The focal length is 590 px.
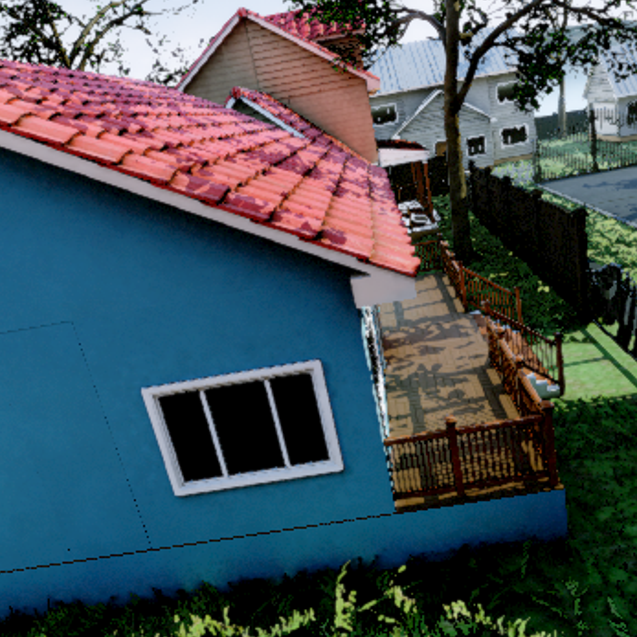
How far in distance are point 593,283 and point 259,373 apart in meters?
8.82

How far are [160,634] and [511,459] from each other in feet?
15.6

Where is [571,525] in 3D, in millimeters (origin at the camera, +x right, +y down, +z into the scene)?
(3192, 2589, 7191)

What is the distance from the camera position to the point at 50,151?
559cm

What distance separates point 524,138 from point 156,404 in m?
40.4

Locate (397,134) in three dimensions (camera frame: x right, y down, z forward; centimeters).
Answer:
(537, -1232, 3861)

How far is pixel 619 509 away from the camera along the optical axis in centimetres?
727

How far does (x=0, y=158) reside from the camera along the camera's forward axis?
595 cm

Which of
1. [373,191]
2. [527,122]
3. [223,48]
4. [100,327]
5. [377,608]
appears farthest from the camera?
[527,122]

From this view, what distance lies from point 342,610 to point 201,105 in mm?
10498

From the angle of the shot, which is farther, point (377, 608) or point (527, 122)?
point (527, 122)

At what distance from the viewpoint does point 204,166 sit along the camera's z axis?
22.2 ft

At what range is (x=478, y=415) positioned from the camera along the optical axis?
8627 mm

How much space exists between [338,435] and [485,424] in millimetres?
1684

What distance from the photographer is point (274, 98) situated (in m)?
22.5

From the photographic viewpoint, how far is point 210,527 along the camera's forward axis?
725 centimetres

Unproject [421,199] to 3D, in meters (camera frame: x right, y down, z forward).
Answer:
(5.01, -5.78, 27.78)

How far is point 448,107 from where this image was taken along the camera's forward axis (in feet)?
58.3

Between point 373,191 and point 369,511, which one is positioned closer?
point 369,511

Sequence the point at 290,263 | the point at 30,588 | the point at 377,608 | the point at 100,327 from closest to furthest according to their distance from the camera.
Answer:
the point at 290,263 < the point at 100,327 < the point at 377,608 < the point at 30,588

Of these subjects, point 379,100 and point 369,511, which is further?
point 379,100

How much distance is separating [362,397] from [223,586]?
124 inches

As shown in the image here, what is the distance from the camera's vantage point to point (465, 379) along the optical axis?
9.81 metres
